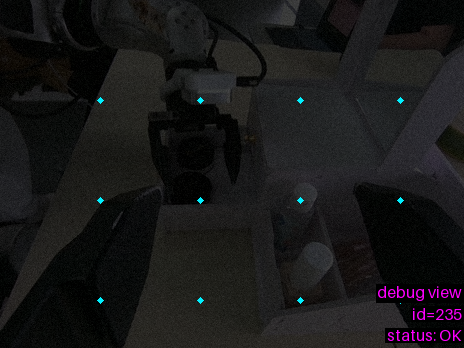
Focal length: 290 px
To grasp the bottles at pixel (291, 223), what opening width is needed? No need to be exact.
Around 3 centimeters.

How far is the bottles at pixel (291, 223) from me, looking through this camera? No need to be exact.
Around 28 centimeters.

